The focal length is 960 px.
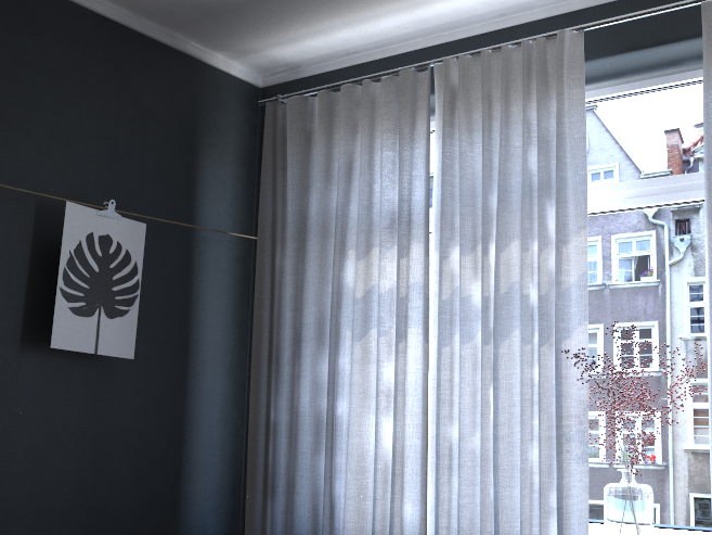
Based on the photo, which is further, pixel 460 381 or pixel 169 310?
pixel 169 310

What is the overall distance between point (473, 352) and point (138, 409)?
4.75 ft

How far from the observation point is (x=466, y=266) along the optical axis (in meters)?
3.76

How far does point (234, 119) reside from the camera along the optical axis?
4707 millimetres

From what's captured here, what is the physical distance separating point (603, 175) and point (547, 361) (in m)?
0.91

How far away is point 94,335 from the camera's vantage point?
379 centimetres

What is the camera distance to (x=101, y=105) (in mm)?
4052

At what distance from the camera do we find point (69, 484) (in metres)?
3.76

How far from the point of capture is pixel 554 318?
140 inches

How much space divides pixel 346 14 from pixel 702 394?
2130mm

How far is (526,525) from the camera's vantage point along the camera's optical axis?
343cm

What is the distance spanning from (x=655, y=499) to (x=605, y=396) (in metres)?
0.47

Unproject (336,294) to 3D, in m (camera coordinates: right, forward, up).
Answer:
(-0.08, 4.15, -0.12)

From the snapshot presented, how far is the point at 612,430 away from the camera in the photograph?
3.74 meters

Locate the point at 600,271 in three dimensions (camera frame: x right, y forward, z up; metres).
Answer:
(0.99, 3.87, -0.02)

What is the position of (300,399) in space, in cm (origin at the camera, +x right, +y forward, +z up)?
(-24, 423, -58)

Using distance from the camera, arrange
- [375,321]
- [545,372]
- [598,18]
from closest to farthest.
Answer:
[545,372] → [598,18] → [375,321]

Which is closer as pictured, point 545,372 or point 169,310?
point 545,372

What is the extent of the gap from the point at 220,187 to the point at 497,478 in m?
1.96

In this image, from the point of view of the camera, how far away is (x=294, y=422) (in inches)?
166

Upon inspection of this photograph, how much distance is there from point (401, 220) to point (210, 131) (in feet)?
3.72

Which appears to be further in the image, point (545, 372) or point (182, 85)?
point (182, 85)

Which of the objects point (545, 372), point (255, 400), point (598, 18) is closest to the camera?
point (545, 372)
